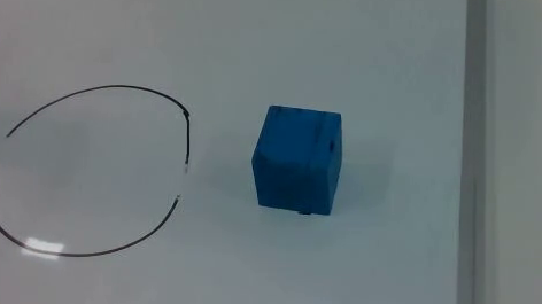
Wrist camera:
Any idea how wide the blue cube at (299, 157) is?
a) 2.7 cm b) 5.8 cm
b) 5.8 cm

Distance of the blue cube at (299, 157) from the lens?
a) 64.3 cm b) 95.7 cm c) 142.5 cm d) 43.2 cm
d) 43.2 cm

